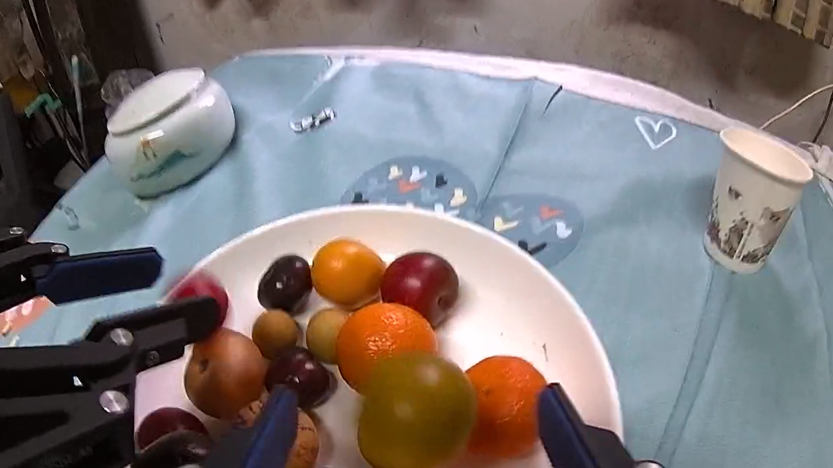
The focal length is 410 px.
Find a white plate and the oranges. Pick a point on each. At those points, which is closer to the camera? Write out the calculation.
White plate: pixel (560, 290), depth ≈ 19.4 cm
Oranges: pixel (383, 339), depth ≈ 17.1 cm
Compare the depths: 17.1 < 19.4
Closer to the camera: oranges
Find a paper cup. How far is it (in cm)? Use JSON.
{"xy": [755, 198], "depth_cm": 18.3}
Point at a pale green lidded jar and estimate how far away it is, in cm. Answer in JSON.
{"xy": [169, 130], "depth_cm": 28.5}
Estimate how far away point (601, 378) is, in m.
0.17
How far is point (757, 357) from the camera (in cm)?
18.2
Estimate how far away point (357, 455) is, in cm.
17.8
